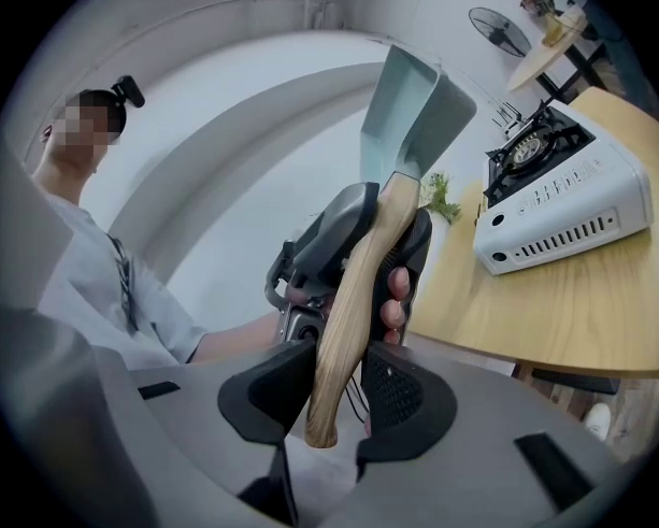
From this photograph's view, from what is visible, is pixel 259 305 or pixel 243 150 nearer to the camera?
pixel 259 305

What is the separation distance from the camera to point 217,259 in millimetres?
373

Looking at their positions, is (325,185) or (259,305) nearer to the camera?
(259,305)

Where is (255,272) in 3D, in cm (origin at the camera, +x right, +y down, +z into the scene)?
(-18.1, 2.1, 37.7)

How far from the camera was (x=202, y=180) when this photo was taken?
40.3 centimetres

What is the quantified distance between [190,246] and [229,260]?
13.6 centimetres

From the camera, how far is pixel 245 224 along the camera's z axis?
401 mm

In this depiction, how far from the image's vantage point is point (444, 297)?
1.011ft

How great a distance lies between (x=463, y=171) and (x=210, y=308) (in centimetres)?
109.2

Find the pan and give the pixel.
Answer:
[411,113]

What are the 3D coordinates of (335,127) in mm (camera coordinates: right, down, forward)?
(21, -532, 519)

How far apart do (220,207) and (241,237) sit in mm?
125

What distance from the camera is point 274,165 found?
450 mm

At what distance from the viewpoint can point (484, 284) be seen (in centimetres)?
22.2

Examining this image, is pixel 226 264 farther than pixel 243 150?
No

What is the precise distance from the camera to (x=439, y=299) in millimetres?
323

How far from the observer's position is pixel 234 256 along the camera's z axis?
0.38 meters

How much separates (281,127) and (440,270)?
726 mm
